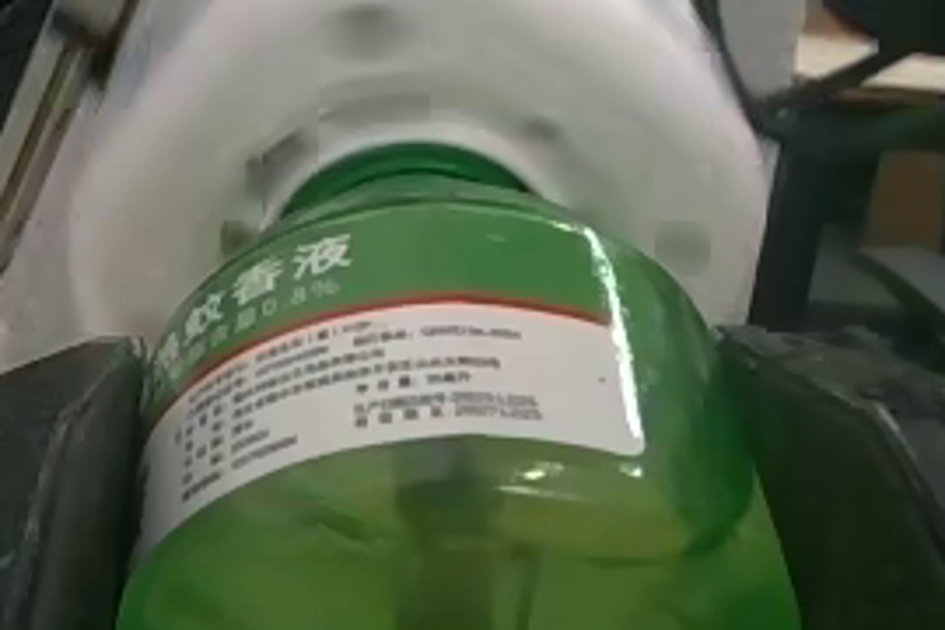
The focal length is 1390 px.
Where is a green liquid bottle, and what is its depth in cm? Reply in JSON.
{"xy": [463, 610], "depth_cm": 7.6}
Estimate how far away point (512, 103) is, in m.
0.099
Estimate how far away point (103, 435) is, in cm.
8.2
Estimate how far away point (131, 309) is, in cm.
10.8
